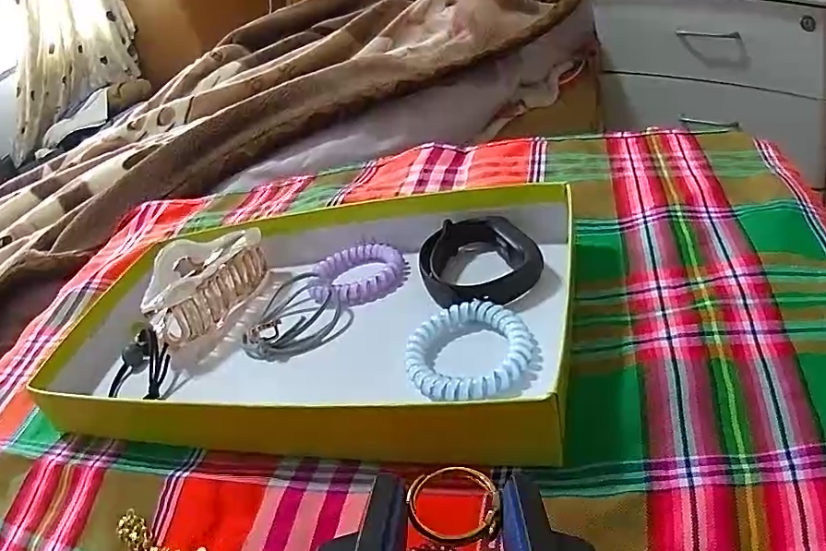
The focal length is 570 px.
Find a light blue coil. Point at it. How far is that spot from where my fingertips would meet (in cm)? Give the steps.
Where the fingertips would meet: pixel (454, 506), depth ~ 12.9 cm
Light blue coil: pixel (445, 324), depth ~ 24.9 cm
Forward = object depth - fingertip depth = 24.9 - 12.9 = 12.0 cm
Right of the fingertips ~ -0.3 cm
Down from the fingertips ~ -4.8 cm
Straight-line distance = sqrt(forward**2 + right**2 + down**2) = sqrt(12.0**2 + (-0.3)**2 + (-4.8)**2) = 12.9 cm
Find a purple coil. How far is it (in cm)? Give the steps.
Pixel: (373, 286)
Edge pixels: (313, 289), (404, 259)
Apparent span = sqrt((404 - 313)**2 + (289 - 259)**2) = 96 px
Real span ~ 5.1 cm
Distance from the camera = focal length * real span / apparent span = 570 * 5.1 / 96 = 30.3 cm
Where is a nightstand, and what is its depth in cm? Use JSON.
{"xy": [701, 49], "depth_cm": 69.8}
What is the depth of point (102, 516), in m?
0.212
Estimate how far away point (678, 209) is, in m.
0.289
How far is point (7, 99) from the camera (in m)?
1.718
